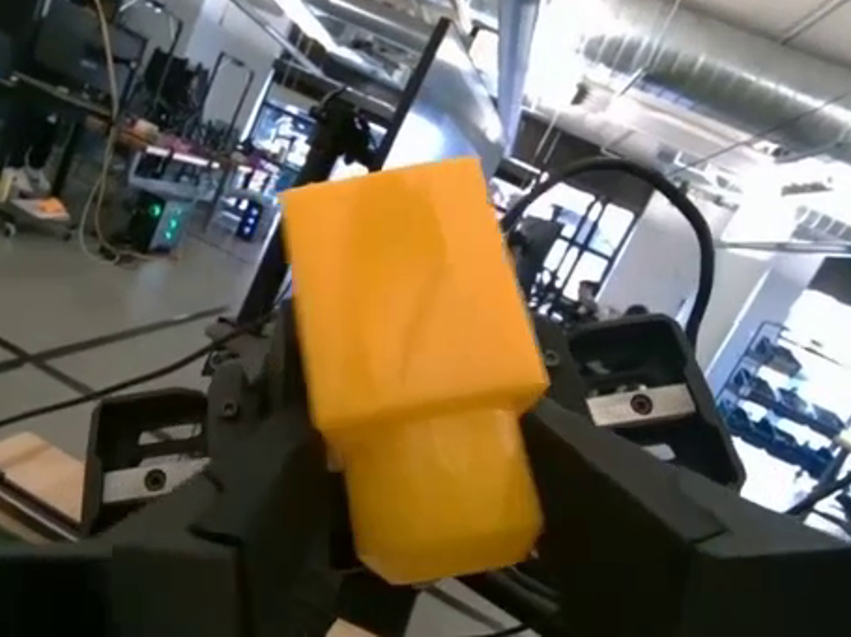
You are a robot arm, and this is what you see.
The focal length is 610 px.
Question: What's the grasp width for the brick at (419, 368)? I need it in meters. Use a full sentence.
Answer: Side to side, the width of the brick at (419, 368) is about 0.033 meters.

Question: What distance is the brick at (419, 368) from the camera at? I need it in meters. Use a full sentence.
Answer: Looking through the camera, the brick at (419, 368) is about 0.086 meters away.

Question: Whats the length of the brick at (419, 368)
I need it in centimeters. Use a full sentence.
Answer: Lengthwise, the brick at (419, 368) comes in at around 6.1 centimeters.

